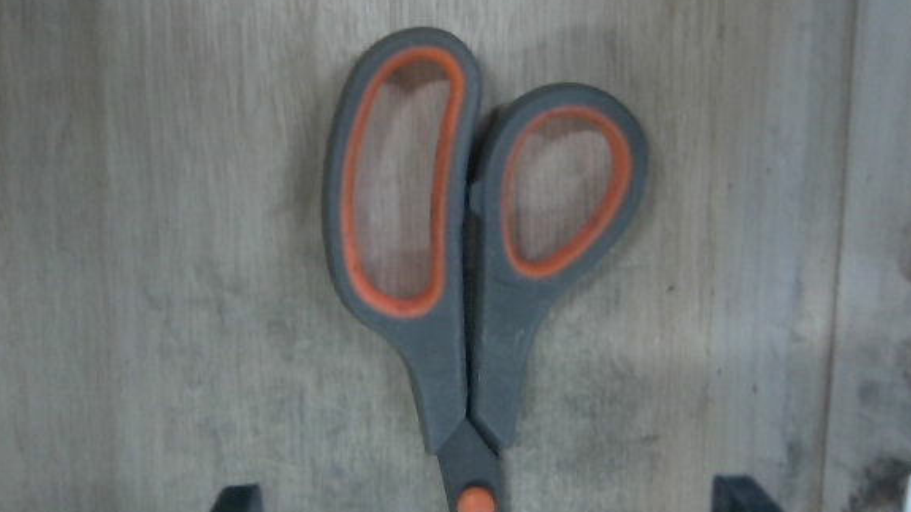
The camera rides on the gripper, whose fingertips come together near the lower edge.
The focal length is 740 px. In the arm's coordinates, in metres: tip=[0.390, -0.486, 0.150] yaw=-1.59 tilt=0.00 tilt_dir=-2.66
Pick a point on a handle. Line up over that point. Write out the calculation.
Handle: at (422, 325)
Going straight down, the gripper lands at: (475, 448)
Error right in the image ≈ -0.013 m
Error up in the image ≈ 0.033 m
Image right, in the arm's axes = (cos(yaw), sin(yaw)) = (cos(-1.59), sin(-1.59)) = (-0.019, -1.000)
Image up, in the arm's axes = (-sin(yaw), cos(yaw)) = (1.000, -0.019)
Move = error right · image right + error up · image up = -0.013 · (-0.019, -1.000) + 0.033 · (1.000, -0.019) = (0.033, 0.012) m
Goal = tip + move = (0.390, -0.486) + (0.033, 0.012) = (0.423, -0.474) m
Length of the move = √(0.033² + 0.012²) = 0.035 m
Lined up to begin with (within 0.02 m)? 0.035 ≥ 0.02, so no
